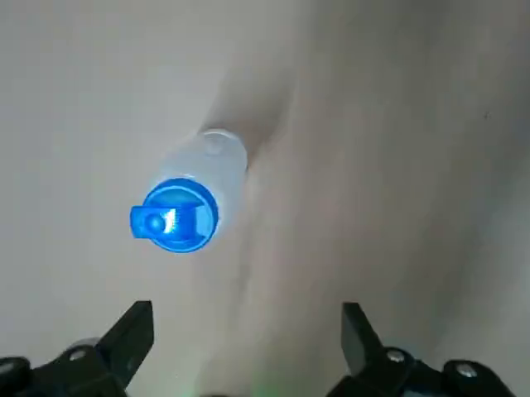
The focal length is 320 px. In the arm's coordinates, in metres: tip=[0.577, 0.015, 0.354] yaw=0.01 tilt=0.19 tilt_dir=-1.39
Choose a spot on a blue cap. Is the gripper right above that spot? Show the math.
Blue cap: pixel (177, 217)
Spot straight below the gripper: (257, 165)
Error right in the picture ~ -0.060 m
Error up in the picture ~ 0.008 m (measured parallel to the ground, though from here the point appears below the landing spot)
Picture right, in the arm's axes = (cos(yaw), sin(yaw)) = (cos(0.01), sin(0.01)) = (1.000, 0.010)
Picture up, in the arm's axes = (-sin(yaw), cos(yaw)) = (-0.010, 1.000)
Move = error right * picture right + error up * picture up = -0.060 * (1.000, 0.010) + 0.008 * (-0.010, 1.000) = (-0.060, 0.007) m
Target = tip + move = (0.577, 0.015) + (-0.060, 0.007) = (0.517, 0.022) m
Length of the move = sqrt((-0.060)**2 + 0.007**2) = 0.060 m
Lined up (within 0.02 m)? 0.060 >= 0.02, so no
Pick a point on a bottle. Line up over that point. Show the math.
Bottle: pixel (194, 200)
Spot straight below the gripper: (257, 165)
Error right in the picture ~ -0.047 m
Error up in the picture ~ 0.019 m (measured parallel to the ground, though from here the point appears below the landing spot)
Picture right, in the arm's axes = (cos(yaw), sin(yaw)) = (cos(0.01), sin(0.01)) = (1.000, 0.010)
Picture up, in the arm's axes = (-sin(yaw), cos(yaw)) = (-0.010, 1.000)
Move = error right * picture right + error up * picture up = -0.047 * (1.000, 0.010) + 0.019 * (-0.010, 1.000) = (-0.047, 0.019) m
Target = tip + move = (0.577, 0.015) + (-0.047, 0.019) = (0.530, 0.034) m
Length of the move = sqrt((-0.047)**2 + 0.019**2) = 0.051 m
Lined up before the move (within 0.02 m)? 0.051 >= 0.02, so no
